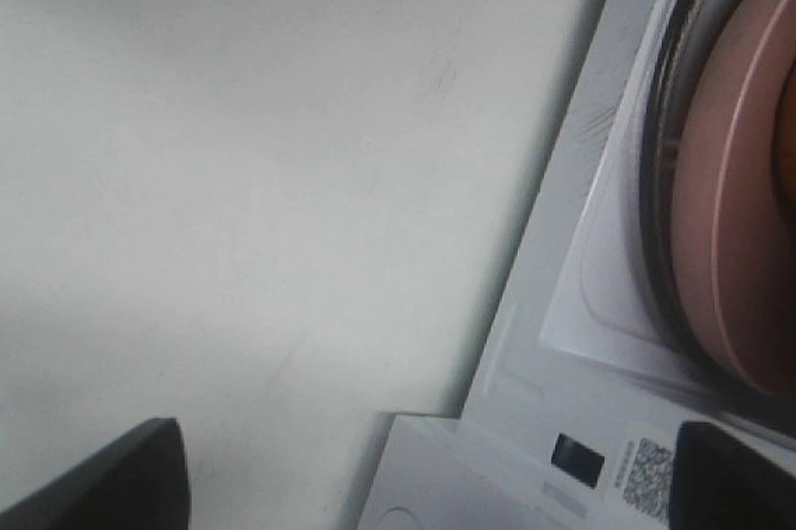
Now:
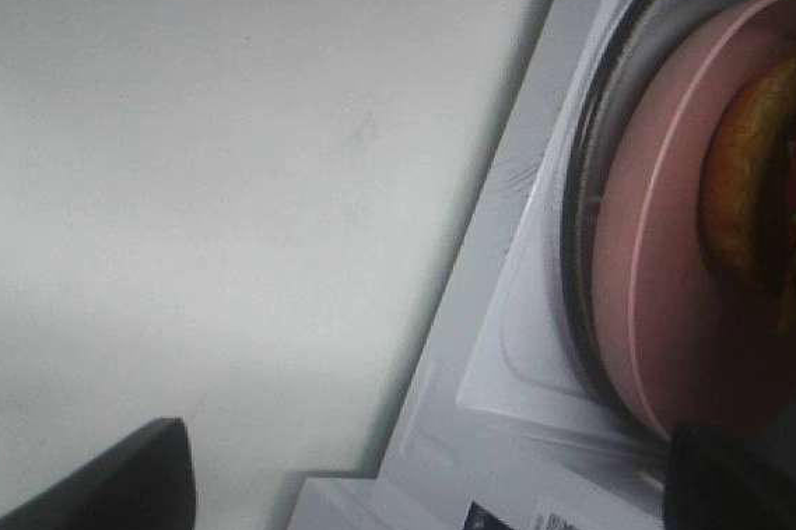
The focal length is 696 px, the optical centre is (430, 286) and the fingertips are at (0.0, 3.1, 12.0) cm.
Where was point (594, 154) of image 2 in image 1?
[672, 95]
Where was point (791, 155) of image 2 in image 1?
out of view
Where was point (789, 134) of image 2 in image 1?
out of view
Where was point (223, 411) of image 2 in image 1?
[316, 356]
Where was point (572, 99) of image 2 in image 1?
[650, 41]
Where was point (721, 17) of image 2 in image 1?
out of view
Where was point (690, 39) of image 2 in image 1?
out of view
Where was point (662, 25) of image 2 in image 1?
out of view
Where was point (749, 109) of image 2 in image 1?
out of view
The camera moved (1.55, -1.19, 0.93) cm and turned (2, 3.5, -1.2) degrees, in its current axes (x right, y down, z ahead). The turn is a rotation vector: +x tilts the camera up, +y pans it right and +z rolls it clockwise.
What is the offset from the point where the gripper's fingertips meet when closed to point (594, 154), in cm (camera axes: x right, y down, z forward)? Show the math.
Match in image 1: (672, 95)
Lens distortion: small
Without the rotation = (672, 95) rotated by (-2, -3.5, 1.2) degrees = (627, 129)
Parallax in x = 627 − 594 = 33 px
Pixels from centre = 627 − 430 = 197 px
Depth = (focal length × move right − pixels from centre × move ahead) / parallax = (696 × 1.55 − 197 × 0.93) / 33 = (1078.8 − 183.21) / 33 = 895.59 / 33 = 27.1 cm
Right of the camera = (x − centre x) × depth / focal length = (594 − 430) × 27.1 / 696 = 6.4 cm
Down from the camera = (y − centre y) × depth / focal length = (154 − 286) × 27.1 / 696 = -5.1 cm
Offset = (right, down, depth) − fingertips = (6.4, -5.1, 27.1) − (0.0, 3.1, 12.0) = (6.4, -8.2, 15.1) cm
Between the fingers? no
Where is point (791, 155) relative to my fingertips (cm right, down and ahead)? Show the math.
Match in image 1: out of view, so can't triangulate
Depth by eye ≈ 31.3 cm
Right of the camera ≈ 16.0 cm
Down from the camera ≈ -5.8 cm
Offset = (right, down, depth) − fingertips = (16.0, -5.8, 31.3) − (0.0, 3.1, 12.0) = (16.0, -8.9, 19.3) cm
Between the fingers? no
